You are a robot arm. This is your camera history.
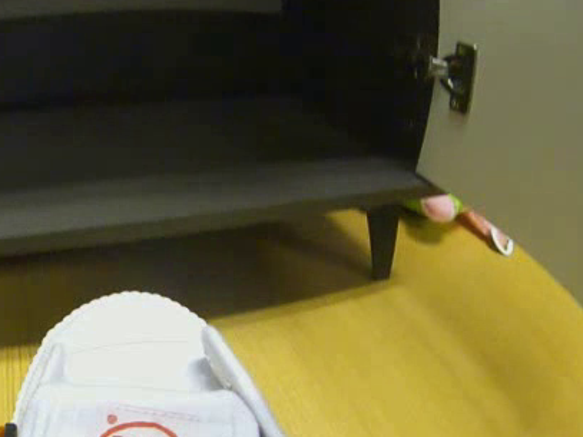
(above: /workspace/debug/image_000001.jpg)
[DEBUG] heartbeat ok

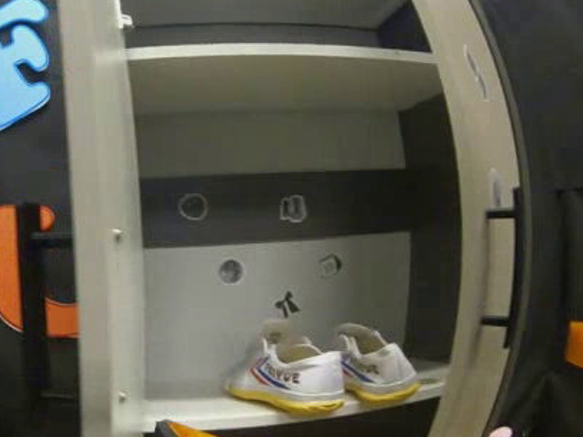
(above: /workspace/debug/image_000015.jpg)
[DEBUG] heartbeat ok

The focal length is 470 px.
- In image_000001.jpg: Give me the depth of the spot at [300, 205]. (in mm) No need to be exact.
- ~315 mm
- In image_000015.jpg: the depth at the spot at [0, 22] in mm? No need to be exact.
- ~784 mm
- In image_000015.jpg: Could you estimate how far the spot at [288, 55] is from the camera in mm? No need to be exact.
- ~480 mm
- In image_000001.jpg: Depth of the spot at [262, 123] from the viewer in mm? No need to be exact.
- ~425 mm
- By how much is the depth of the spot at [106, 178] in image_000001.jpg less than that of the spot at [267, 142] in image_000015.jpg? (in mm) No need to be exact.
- 449 mm
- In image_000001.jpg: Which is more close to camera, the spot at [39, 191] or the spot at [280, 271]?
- The spot at [39, 191]
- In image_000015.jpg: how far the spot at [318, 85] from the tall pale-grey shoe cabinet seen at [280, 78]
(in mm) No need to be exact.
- ~69 mm
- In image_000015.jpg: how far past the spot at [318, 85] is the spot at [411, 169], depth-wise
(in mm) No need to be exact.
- ~177 mm
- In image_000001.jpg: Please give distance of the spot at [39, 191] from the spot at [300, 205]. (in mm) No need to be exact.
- ~176 mm
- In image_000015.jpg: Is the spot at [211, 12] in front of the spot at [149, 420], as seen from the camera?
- Nope
